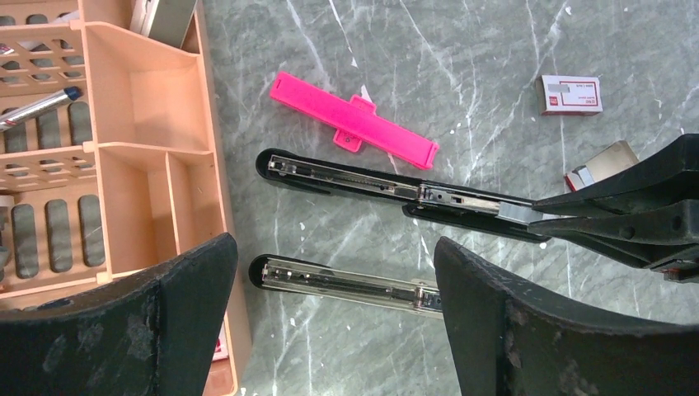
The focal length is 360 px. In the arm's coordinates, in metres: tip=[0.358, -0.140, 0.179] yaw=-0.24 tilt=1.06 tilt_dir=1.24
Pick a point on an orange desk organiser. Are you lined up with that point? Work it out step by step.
Orange desk organiser: pixel (147, 165)
Spot straight below the gripper: (309, 251)
Offset right in the picture ≈ -0.128 m
Offset up in the picture ≈ 0.061 m
Picture right, in the arm's axes = (cos(yaw), sin(yaw)) = (cos(-0.24), sin(-0.24)) = (0.971, -0.238)
Picture up, in the arm's axes = (-sin(yaw), cos(yaw)) = (0.238, 0.971)
Move = offset right * picture right + offset up * picture up = -0.128 * (0.971, -0.238) + 0.061 * (0.238, 0.971) = (-0.110, 0.090) m
Goal = tip + move = (0.358, -0.140) + (-0.110, 0.090) = (0.248, -0.050) m
Length of the move = sqrt((-0.110)^2 + 0.090^2) = 0.142 m
Lined up (within 0.02 m)? 0.142 >= 0.02, so no
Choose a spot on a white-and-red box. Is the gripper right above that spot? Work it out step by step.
White-and-red box: pixel (569, 92)
Spot straight below the gripper: (309, 251)
Offset right in the picture ≈ 0.263 m
Offset up in the picture ≈ 0.167 m
Picture right, in the arm's axes = (cos(yaw), sin(yaw)) = (cos(-0.24), sin(-0.24)) = (0.971, -0.238)
Picture up, in the arm's axes = (-sin(yaw), cos(yaw)) = (0.238, 0.971)
Move = offset right * picture right + offset up * picture up = 0.263 * (0.971, -0.238) + 0.167 * (0.238, 0.971) = (0.295, 0.100) m
Goal = tip + move = (0.358, -0.140) + (0.295, 0.100) = (0.653, -0.040) m
Length of the move = sqrt(0.295^2 + 0.100^2) = 0.311 m
Lined up (within 0.02 m)? 0.311 >= 0.02, so no
